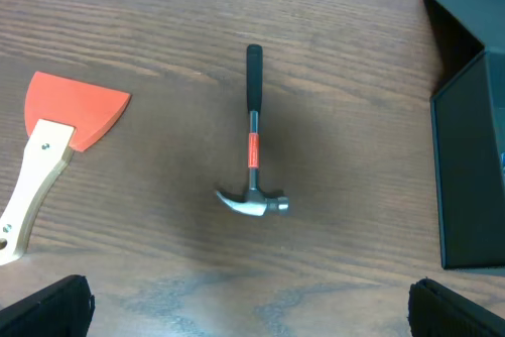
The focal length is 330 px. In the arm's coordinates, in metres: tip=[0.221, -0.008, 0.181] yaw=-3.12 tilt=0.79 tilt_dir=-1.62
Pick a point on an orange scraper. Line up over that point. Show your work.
Orange scraper: pixel (73, 108)
Where the gripper would land: (233, 293)
Offset right in the image ≈ -0.158 m
Offset up in the image ≈ 0.164 m
Image right, in the arm's axes = (cos(yaw), sin(yaw)) = (cos(-3.12), sin(-3.12)) = (-1.000, -0.022)
Image up, in the arm's axes = (-sin(yaw), cos(yaw)) = (0.022, -1.000)
Move = offset right × image right + offset up × image up = -0.158 × (-1.000, -0.022) + 0.164 × (0.022, -1.000) = (0.162, -0.161) m
New position = tip + move = (0.221, -0.008) + (0.162, -0.161) = (0.383, -0.169) m
Length of the move = √(0.162² + (-0.161)²) = 0.228 m
Lined up to begin with (within 0.02 m)? 0.228 ≥ 0.02, so no
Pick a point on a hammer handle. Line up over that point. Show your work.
Hammer handle: pixel (254, 49)
Where the gripper would land: (233, 293)
Offset right in the image ≈ 0.014 m
Offset up in the image ≈ 0.245 m
Image right, in the arm's axes = (cos(yaw), sin(yaw)) = (cos(-3.12), sin(-3.12)) = (-1.000, -0.022)
Image up, in the arm's axes = (-sin(yaw), cos(yaw)) = (0.022, -1.000)
Move = offset right × image right + offset up × image up = 0.014 × (-1.000, -0.022) + 0.245 × (0.022, -1.000) = (-0.009, -0.245) m
New position = tip + move = (0.221, -0.008) + (-0.009, -0.245) = (0.212, -0.253) m
Length of the move = √((-0.009)² + (-0.245)²) = 0.245 m
Lined up to begin with (within 0.02 m)? 0.245 ≥ 0.02, so no
